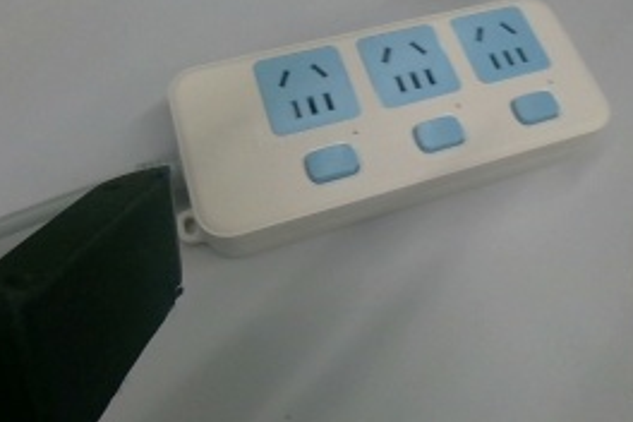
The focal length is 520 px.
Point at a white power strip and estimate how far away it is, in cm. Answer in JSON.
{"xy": [341, 125], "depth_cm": 19.3}
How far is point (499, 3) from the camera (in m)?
0.229
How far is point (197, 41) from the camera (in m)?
0.239
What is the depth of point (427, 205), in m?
0.214
